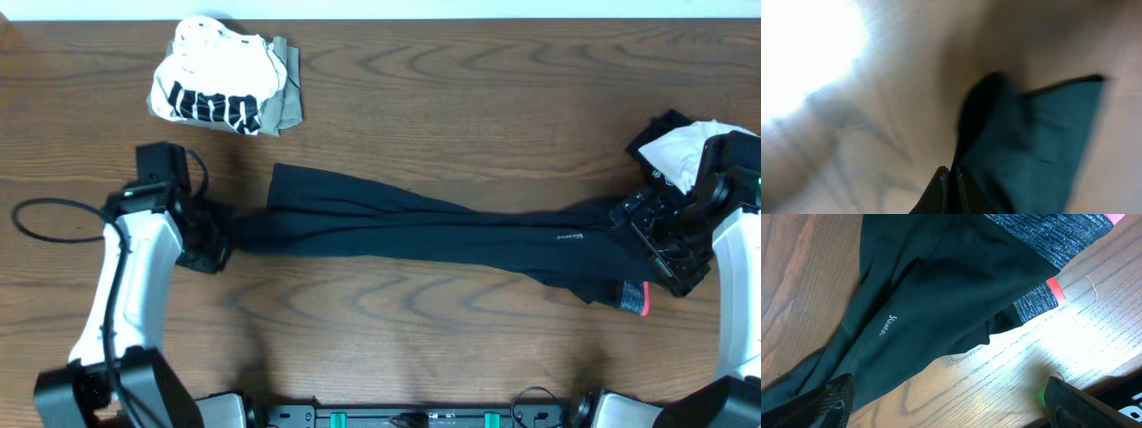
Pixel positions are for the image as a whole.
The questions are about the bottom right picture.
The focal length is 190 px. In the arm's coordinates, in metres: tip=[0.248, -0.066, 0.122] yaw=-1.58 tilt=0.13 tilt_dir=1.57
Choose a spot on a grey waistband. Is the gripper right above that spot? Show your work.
Grey waistband: at (1064, 240)
Going straight down, the gripper lands at: (966, 300)
Gap right in the image ≈ 0.064 m
Gap up in the image ≈ 0.067 m
Image right, in the arm's axes = (cos(yaw), sin(yaw)) = (cos(-1.58), sin(-1.58)) = (-0.009, -1.000)
Image up, in the arm's axes = (-sin(yaw), cos(yaw)) = (1.000, -0.009)
Move = gap right × image right + gap up × image up = 0.064 × (-0.009, -1.000) + 0.067 × (1.000, -0.009) = (0.066, -0.065) m
New position = tip + move = (0.248, -0.066) + (0.066, -0.065) = (0.314, -0.131) m
Length of the move = √(0.066² + (-0.065)²) = 0.093 m
Lined up (within 0.02 m)? 0.093 ≥ 0.02, so no
